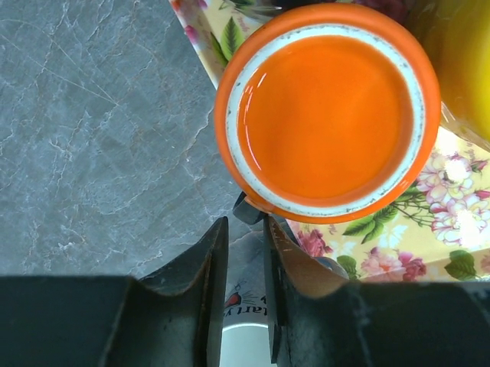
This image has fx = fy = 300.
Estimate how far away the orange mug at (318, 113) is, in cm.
10.3
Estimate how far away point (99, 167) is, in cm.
24.7
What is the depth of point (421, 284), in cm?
3.4
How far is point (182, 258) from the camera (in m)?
0.093
